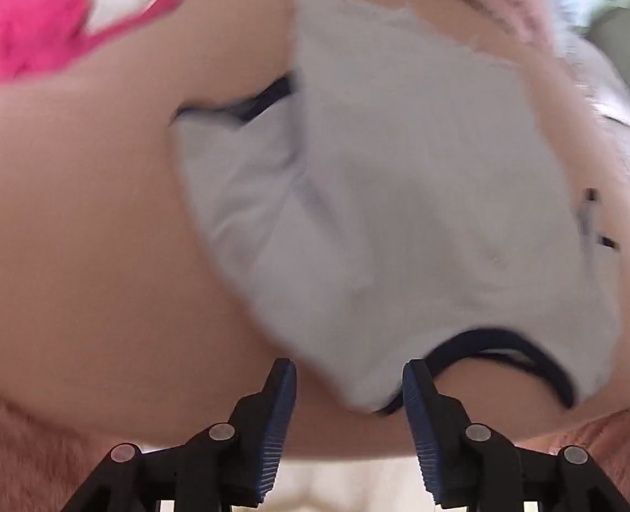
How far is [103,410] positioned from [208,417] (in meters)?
0.057

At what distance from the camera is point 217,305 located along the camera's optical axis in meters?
0.172

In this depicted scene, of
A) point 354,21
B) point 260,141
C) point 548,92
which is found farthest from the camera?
point 548,92

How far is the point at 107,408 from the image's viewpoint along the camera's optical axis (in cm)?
13.6

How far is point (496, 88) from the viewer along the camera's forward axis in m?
0.372

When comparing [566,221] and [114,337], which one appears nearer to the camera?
[114,337]

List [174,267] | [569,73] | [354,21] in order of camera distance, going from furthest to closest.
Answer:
[569,73]
[354,21]
[174,267]

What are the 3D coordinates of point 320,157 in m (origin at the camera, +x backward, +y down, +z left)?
(-0.222, -0.066, -0.003)

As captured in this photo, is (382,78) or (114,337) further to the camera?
(382,78)

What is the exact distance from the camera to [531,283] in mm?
241

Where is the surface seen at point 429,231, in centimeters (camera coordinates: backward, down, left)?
(-22.5, -1.7, -7.8)

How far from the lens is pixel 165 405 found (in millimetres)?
145

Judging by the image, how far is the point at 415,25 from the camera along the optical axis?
38.0 cm

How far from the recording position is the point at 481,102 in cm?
33.6

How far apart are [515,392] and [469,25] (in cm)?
62.1

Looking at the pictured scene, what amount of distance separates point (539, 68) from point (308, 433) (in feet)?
2.582

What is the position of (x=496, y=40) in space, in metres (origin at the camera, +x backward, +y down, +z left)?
(-0.495, -0.433, -0.338)

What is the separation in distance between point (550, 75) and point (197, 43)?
2.343 ft

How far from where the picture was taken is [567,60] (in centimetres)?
67.0

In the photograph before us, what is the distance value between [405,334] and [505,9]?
817mm

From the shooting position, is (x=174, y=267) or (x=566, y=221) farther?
(x=566, y=221)

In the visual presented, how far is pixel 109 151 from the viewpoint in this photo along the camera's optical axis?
0.616 ft

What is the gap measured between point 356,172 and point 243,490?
0.664 feet
